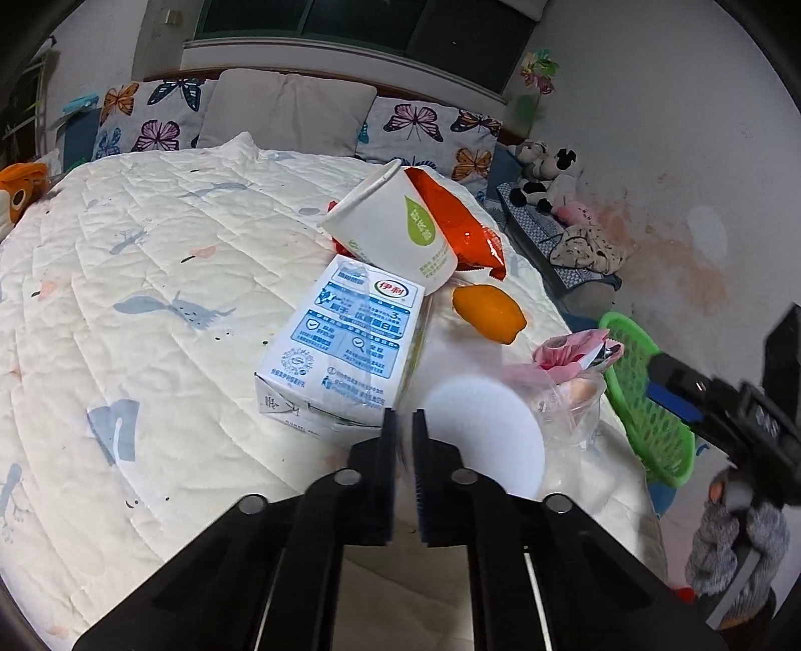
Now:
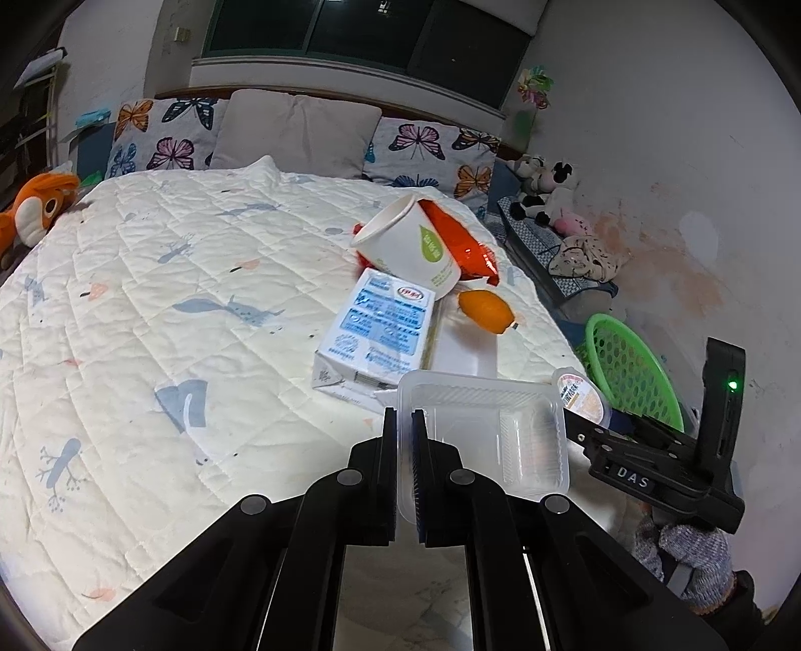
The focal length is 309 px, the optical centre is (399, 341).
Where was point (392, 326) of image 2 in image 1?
[363, 335]
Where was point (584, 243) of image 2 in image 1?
[588, 233]
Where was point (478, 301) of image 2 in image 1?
[480, 299]
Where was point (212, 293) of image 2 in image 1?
[157, 288]
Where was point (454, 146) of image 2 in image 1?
[453, 128]
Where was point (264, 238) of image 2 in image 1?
[227, 220]
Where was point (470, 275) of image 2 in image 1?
[470, 264]
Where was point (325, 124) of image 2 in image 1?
[317, 103]
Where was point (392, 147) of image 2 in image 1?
[387, 128]
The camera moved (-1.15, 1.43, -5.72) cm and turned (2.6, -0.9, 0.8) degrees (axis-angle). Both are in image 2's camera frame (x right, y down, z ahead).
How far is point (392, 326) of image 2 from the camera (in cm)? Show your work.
Same point in image 1: (363, 335)
Lens distortion: small
With the camera's turn undone = (363, 335) rotated by (-2.6, 0.9, -0.8) degrees = (368, 349)
Disparity in x = 368 - 392 = -24 px
Pixels from centre = 368 - 399 = -31 px
Depth = (focal length * move right - pixels from centre * move ahead) / disparity = (309 * (-1.15) - (-31) * (-5.72)) / (-24) = (-355.35 - 177.32) / (-24) = -532.67 / (-24) = 22.2 cm
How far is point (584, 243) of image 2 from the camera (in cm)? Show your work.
Same point in image 1: (588, 233)
Lens distortion: too large to triangulate
Depth by eye ~ 99.4 cm
